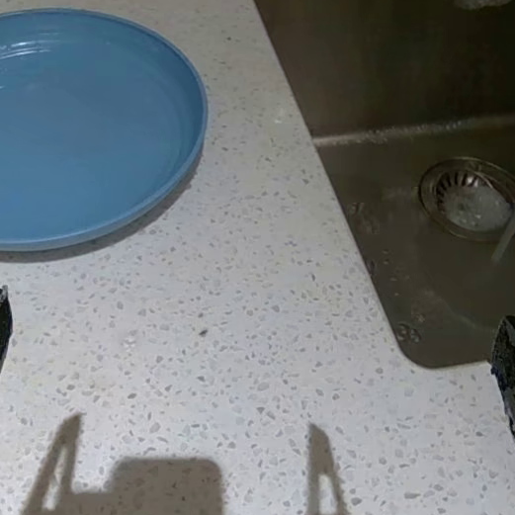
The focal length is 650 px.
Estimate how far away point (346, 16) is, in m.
0.611
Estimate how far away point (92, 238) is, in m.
0.360
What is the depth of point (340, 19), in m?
0.612
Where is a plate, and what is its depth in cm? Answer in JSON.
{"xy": [34, 126], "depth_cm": 40.2}
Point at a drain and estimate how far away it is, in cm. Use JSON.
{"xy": [469, 190], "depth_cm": 70.9}
